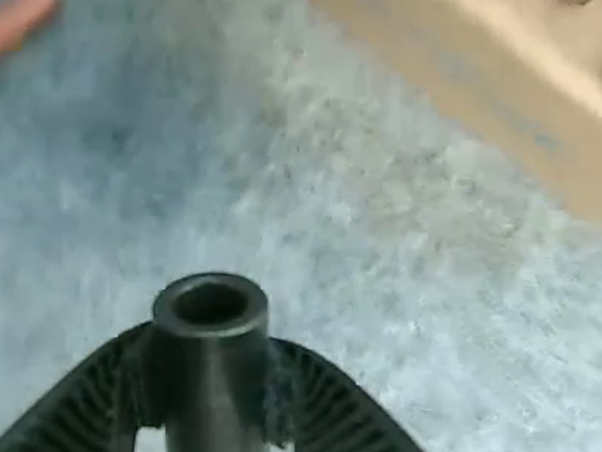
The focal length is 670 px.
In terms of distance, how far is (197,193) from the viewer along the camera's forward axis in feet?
0.567

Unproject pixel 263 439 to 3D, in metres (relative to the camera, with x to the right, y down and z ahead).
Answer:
(-0.007, 0.038, 0.120)

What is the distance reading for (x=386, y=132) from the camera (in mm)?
178

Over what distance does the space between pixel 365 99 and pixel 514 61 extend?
5.2 cm

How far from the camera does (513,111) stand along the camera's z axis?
0.153m

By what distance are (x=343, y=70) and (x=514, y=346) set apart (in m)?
0.085

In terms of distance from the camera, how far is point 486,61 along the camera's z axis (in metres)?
0.139

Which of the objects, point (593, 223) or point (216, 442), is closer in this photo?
point (216, 442)

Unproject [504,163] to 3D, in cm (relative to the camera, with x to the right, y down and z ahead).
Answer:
(5.4, -1.7, 18.2)

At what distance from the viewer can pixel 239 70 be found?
17.4 cm

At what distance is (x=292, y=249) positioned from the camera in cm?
17.6

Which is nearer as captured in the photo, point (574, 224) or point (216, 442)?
point (216, 442)

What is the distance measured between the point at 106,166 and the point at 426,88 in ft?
0.276

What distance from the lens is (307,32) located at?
176 mm

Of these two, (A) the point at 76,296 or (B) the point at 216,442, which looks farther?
(A) the point at 76,296

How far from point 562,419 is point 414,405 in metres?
0.039

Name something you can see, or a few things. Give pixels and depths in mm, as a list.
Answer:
- dark sleeve [212, 403]: 110 mm

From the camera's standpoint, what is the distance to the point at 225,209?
0.570 feet
